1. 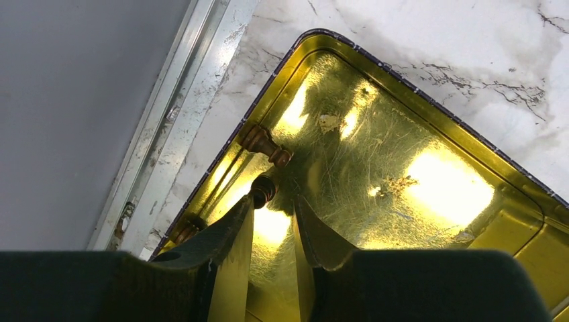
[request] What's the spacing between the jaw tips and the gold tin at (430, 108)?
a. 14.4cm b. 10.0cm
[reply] b.
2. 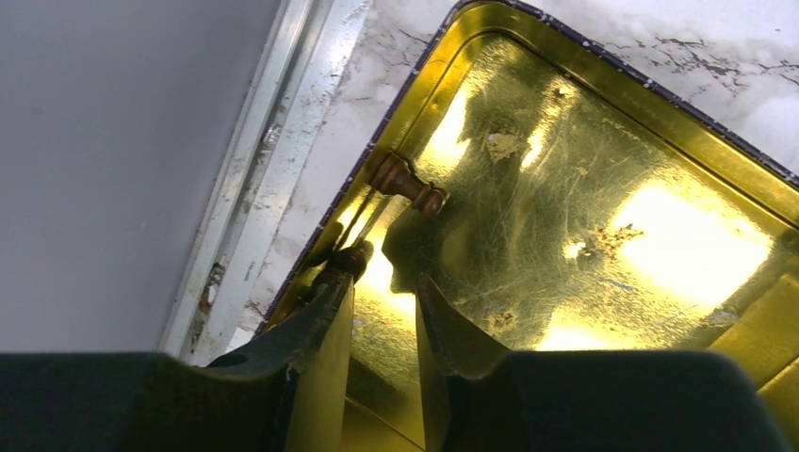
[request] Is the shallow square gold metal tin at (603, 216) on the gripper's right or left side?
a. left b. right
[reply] b.
